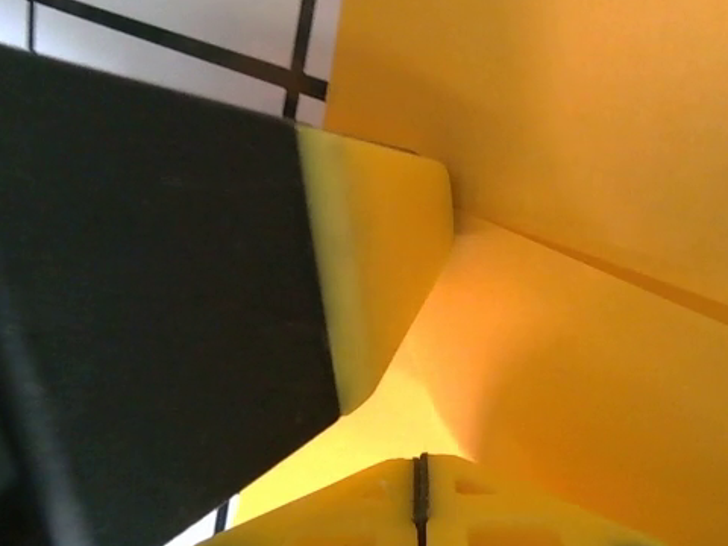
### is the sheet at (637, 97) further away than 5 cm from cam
yes

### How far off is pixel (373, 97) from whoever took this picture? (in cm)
approx. 10.9 cm

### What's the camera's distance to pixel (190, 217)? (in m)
approx. 0.057 m

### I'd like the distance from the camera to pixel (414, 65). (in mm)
approx. 102 mm

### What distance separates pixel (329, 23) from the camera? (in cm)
approx. 11.2 cm

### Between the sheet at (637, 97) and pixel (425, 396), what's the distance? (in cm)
approx. 6.4 cm

